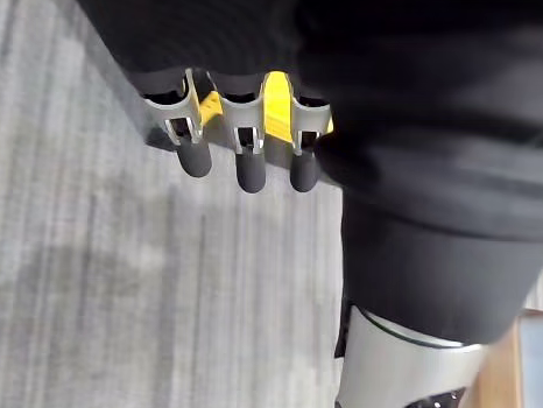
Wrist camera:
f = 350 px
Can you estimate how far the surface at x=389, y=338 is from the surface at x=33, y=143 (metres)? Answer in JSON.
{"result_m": 0.601}
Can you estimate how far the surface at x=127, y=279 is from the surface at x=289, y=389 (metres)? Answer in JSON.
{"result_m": 0.372}
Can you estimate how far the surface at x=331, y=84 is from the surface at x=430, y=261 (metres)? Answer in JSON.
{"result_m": 0.037}
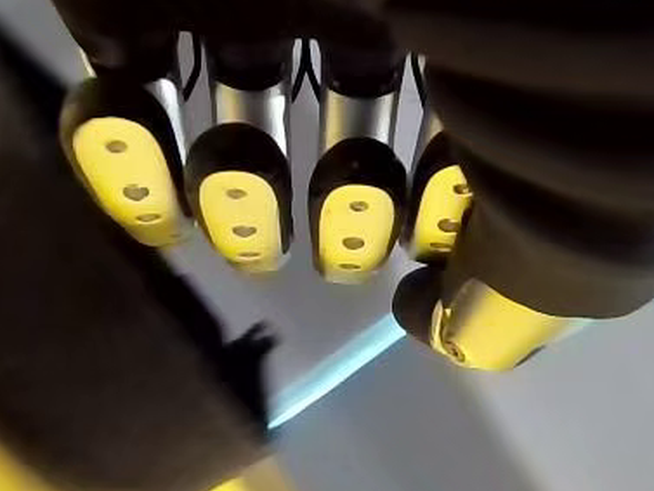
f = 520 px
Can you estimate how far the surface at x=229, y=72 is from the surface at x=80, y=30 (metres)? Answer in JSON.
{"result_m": 0.040}
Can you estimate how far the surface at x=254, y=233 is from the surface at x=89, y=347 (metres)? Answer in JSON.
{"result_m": 0.041}
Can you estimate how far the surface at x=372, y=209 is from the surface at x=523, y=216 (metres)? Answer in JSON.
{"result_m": 0.047}
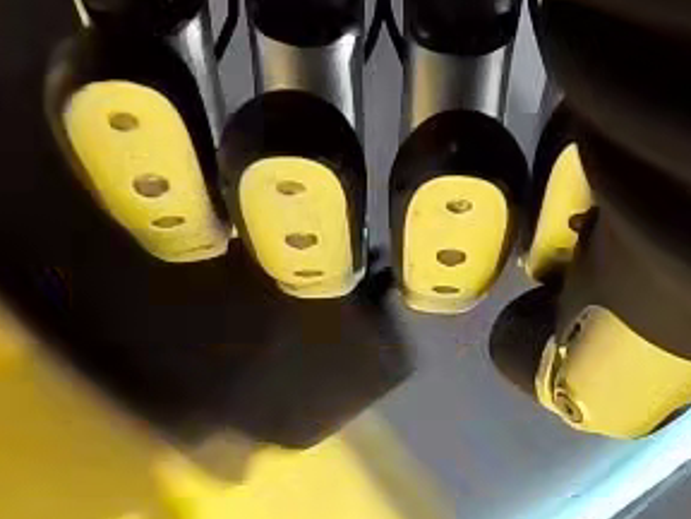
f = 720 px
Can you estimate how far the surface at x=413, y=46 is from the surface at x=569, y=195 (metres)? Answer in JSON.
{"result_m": 0.036}
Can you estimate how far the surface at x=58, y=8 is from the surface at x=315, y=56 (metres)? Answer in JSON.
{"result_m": 0.101}
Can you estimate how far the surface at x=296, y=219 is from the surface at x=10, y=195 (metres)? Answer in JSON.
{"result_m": 0.124}
